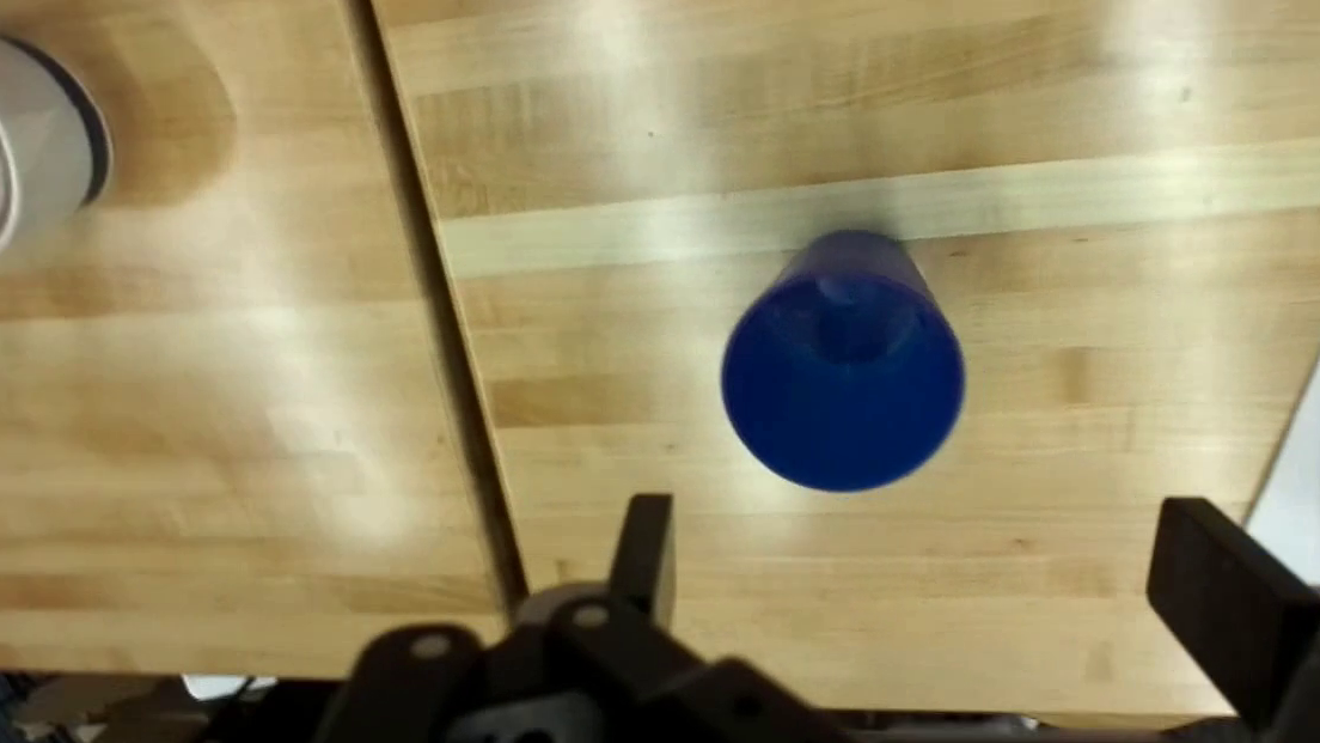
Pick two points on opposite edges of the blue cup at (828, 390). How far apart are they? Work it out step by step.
Real size: about 7.8 cm
Opposite edges: (759, 460), (928, 290)
Apparent size = sqrt((928 - 759)^2 + (460 - 290)^2) = 240 px
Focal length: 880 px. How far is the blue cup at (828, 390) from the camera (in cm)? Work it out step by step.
Distance = focal length * real size / apparent size = 880 * 7.8 / 240 = 28.6 cm
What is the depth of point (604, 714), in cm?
10.6
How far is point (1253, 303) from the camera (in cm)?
35.9
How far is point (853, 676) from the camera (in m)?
0.48
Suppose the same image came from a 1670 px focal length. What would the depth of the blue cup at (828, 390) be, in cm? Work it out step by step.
Distance = focal length * real size / apparent size = 1670 * 7.8 / 240 = 54.3 cm
